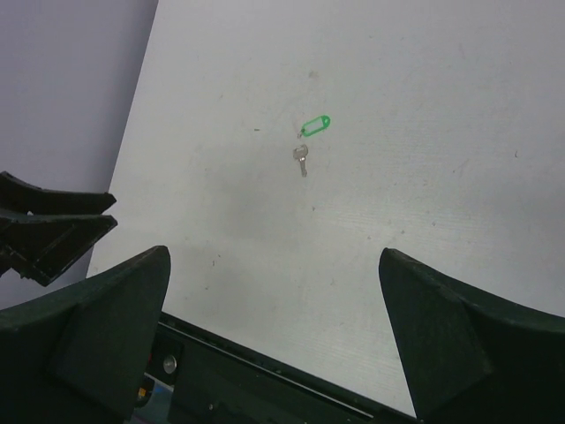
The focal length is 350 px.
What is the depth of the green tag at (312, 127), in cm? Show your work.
True size ≈ 4.9 cm
Edge pixels: (301, 133), (329, 119)
Size in the image = sqrt((329 - 301)^2 + (133 - 119)^2) = 31 px
Depth = focal length * true size / size in the image = 350 * 4.9 / 31 = 55.3 cm
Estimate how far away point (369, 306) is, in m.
0.440
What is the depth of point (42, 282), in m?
0.323
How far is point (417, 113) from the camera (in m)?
0.458
